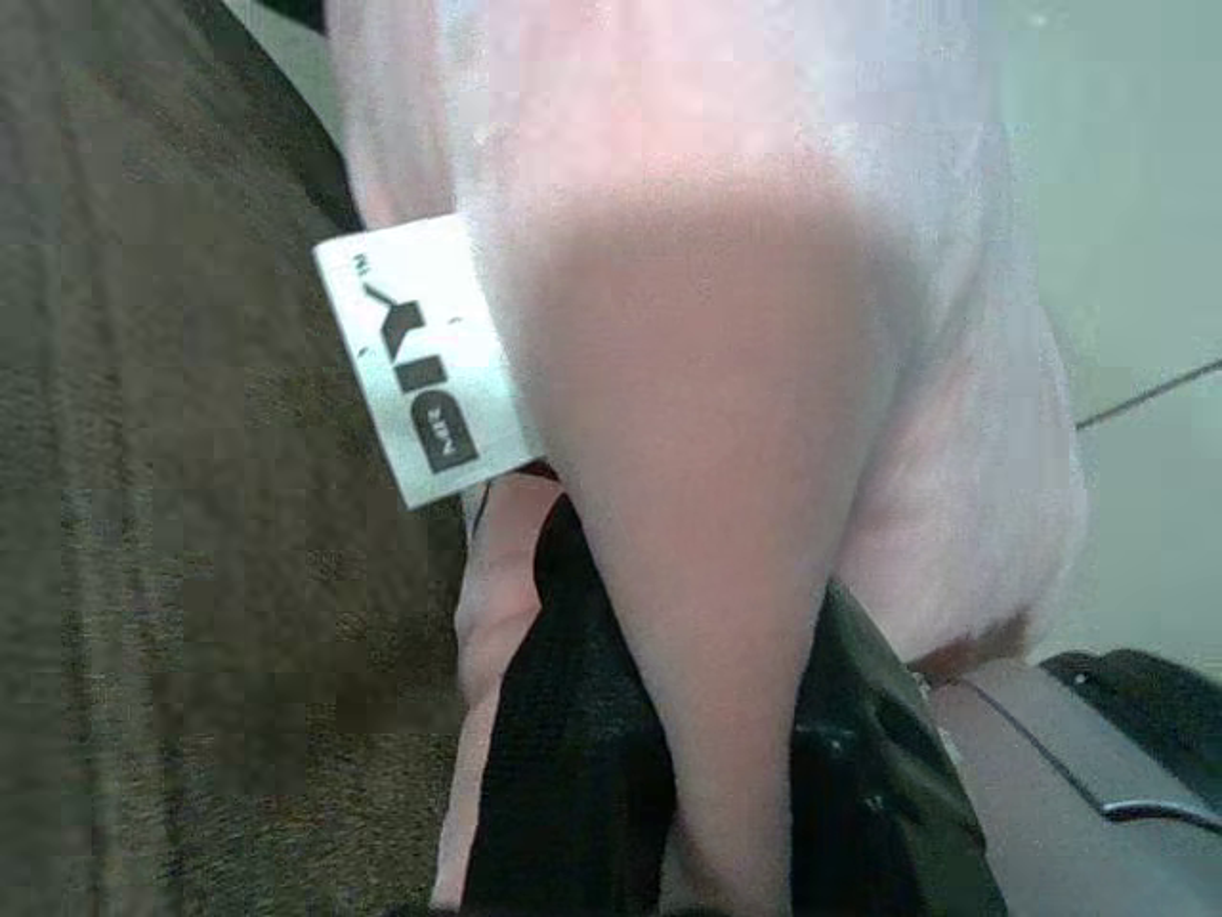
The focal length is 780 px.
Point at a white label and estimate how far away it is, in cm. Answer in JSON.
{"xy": [409, 304], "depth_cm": 7.4}
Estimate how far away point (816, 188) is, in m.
0.062
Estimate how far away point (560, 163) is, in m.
0.064
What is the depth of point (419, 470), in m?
0.073
